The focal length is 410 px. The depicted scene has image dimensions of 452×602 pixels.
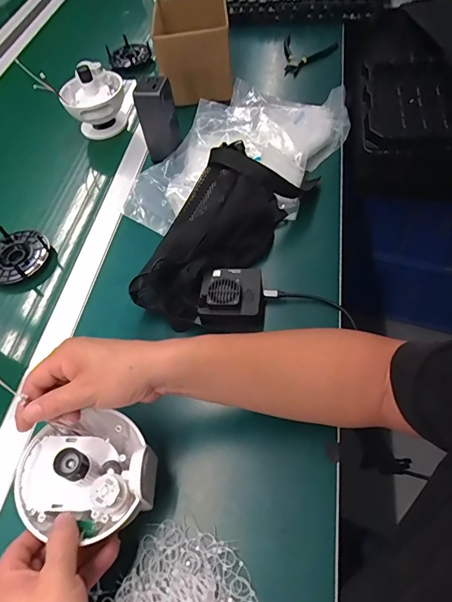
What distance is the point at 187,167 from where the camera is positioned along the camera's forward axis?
63.9 centimetres

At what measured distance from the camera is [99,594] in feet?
1.25

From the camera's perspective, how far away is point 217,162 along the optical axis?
22.04 inches

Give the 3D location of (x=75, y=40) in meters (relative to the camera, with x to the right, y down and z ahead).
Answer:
(-0.408, -0.706, 1.115)

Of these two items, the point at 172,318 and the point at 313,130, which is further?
the point at 313,130

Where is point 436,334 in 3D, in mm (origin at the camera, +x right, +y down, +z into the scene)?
(655, 104, 1279)

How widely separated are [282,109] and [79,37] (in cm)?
75.2

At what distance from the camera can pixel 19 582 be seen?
304mm

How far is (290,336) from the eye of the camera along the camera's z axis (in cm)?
39.8

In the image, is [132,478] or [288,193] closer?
[132,478]

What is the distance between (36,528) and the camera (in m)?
0.35

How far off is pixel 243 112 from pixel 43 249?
0.40m

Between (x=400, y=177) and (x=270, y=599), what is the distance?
719 millimetres

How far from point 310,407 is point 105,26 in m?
1.18

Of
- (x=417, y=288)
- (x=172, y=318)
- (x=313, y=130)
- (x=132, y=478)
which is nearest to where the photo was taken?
(x=132, y=478)

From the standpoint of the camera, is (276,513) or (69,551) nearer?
(69,551)

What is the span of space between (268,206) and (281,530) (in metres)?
0.41

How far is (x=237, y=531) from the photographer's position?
39.9 centimetres

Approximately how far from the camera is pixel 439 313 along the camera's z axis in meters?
1.21

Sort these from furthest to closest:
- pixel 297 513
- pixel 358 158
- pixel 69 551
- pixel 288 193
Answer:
1. pixel 358 158
2. pixel 288 193
3. pixel 297 513
4. pixel 69 551

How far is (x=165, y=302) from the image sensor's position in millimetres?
518

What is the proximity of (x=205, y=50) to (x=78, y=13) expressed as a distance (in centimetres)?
66.3

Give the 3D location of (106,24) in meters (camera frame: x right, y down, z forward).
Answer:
(-0.322, -0.744, 1.106)
